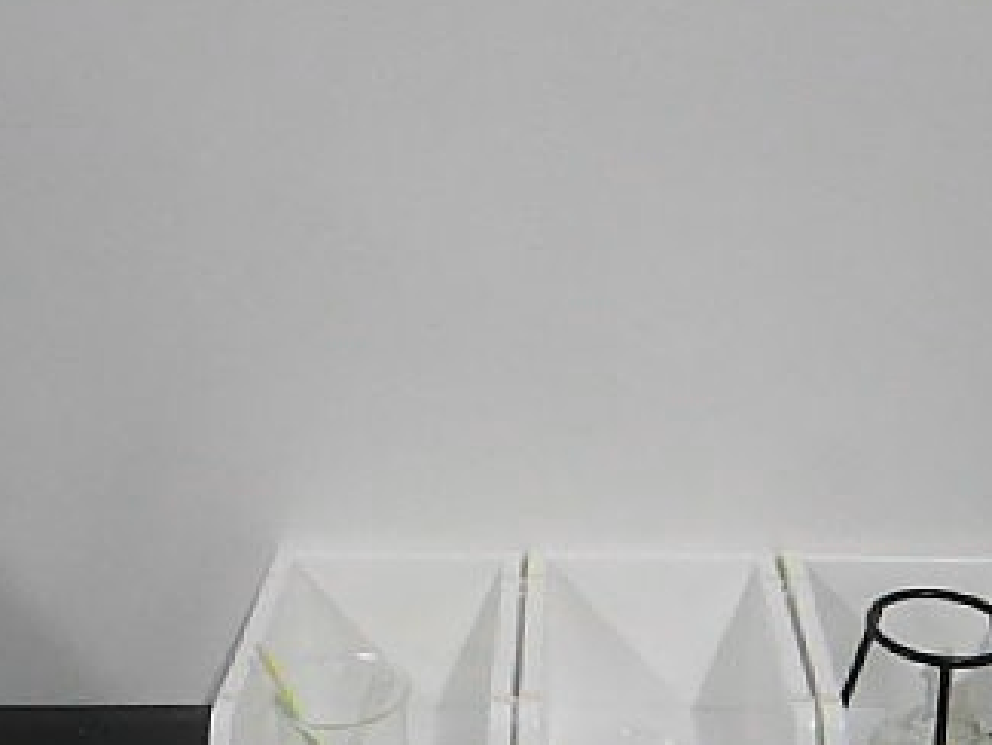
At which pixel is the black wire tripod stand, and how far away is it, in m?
(871, 636), 0.927 m
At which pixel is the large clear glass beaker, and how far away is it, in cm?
(334, 715), 95.8 cm
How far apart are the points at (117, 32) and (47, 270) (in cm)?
14.3
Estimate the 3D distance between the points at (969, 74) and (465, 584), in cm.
41.5
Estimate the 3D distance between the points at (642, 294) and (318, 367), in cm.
19.5
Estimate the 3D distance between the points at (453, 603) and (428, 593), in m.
0.02
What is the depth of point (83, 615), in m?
0.96
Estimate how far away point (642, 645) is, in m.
0.95
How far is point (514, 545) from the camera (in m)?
0.94
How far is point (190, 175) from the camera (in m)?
0.84
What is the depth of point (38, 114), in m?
0.83
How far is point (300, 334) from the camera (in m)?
0.88
